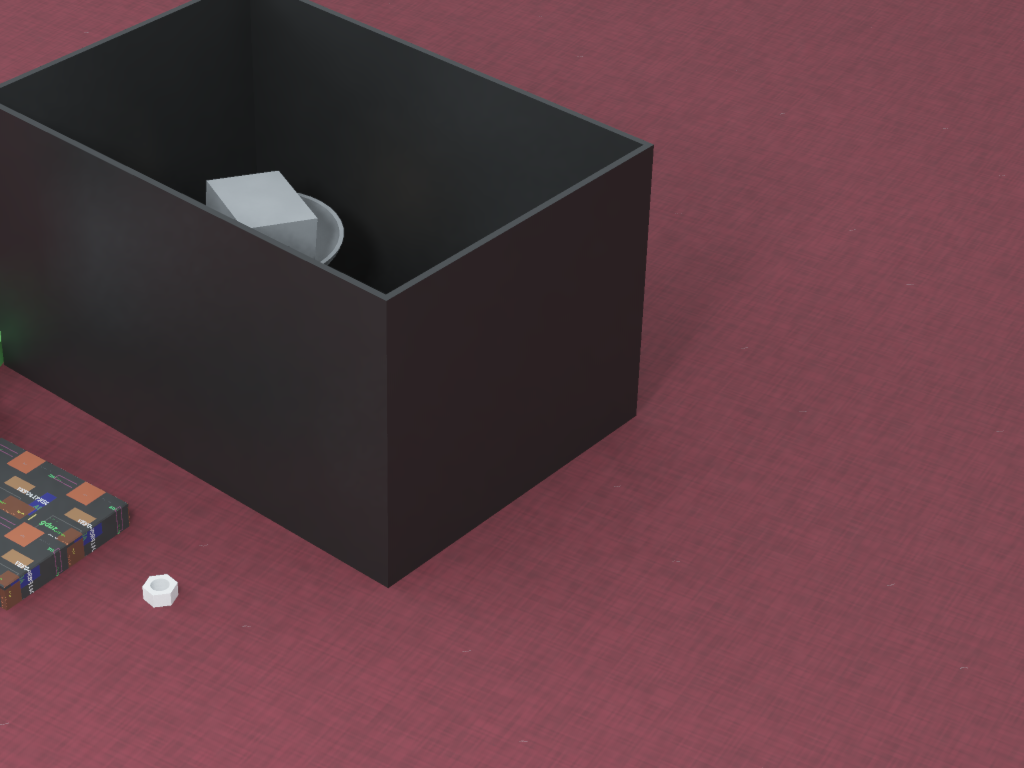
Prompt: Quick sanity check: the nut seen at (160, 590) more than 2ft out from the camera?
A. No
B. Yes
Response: B. Yes

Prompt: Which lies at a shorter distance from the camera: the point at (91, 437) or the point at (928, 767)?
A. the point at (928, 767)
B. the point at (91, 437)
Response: A. the point at (928, 767)

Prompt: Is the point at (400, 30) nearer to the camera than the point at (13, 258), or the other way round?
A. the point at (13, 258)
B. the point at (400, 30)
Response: A. the point at (13, 258)

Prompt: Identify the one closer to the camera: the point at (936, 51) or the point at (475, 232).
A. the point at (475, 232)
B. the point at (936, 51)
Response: A. the point at (475, 232)

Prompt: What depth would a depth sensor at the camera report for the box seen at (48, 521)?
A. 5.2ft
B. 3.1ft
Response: A. 5.2ft

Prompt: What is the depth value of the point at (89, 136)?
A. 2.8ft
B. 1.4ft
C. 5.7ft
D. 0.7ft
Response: C. 5.7ft

